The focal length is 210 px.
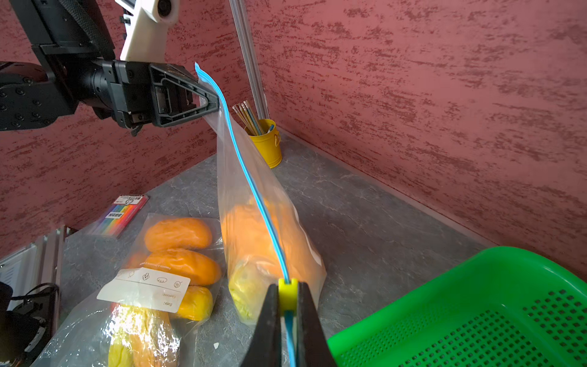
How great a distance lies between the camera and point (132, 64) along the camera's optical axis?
21.1 cm

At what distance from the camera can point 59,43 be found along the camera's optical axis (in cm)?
23.1

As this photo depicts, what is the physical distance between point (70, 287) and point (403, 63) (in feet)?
2.702

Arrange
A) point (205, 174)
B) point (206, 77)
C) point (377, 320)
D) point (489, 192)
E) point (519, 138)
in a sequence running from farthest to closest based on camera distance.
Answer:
point (205, 174) > point (489, 192) > point (519, 138) > point (377, 320) > point (206, 77)

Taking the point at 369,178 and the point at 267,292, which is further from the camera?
the point at 369,178

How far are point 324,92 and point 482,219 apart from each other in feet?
1.439

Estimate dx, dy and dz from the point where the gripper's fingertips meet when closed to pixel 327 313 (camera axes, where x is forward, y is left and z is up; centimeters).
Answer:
(26.4, -6.6, -16.6)

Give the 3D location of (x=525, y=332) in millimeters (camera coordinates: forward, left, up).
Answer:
(296, -340, -206)

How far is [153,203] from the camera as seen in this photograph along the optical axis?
24.31 inches

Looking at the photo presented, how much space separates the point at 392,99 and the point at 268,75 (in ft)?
1.507

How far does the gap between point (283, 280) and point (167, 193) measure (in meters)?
0.669

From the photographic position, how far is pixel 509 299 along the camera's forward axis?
0.312 m

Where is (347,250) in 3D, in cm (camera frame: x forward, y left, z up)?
(43.0, -12.0, -13.7)

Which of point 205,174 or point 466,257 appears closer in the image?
point 466,257

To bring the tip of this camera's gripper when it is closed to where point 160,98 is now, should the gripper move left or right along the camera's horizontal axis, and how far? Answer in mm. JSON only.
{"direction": "left", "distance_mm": 150}

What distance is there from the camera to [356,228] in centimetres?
46.2

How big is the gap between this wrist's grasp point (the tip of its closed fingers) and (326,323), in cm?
31.5

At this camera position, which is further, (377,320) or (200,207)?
(200,207)

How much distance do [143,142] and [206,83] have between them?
554 mm

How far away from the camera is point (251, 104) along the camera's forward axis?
835mm

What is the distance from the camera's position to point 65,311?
0.428 meters

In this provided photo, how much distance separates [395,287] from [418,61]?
0.370 metres

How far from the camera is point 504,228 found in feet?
1.253

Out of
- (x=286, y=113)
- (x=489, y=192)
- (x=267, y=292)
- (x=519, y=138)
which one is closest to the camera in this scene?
(x=267, y=292)

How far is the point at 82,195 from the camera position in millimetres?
607

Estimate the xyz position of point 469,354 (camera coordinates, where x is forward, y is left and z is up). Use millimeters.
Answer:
(292, -255, -232)

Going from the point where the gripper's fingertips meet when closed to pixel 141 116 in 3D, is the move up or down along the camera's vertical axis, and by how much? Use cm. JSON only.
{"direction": "up", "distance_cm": 12.1}
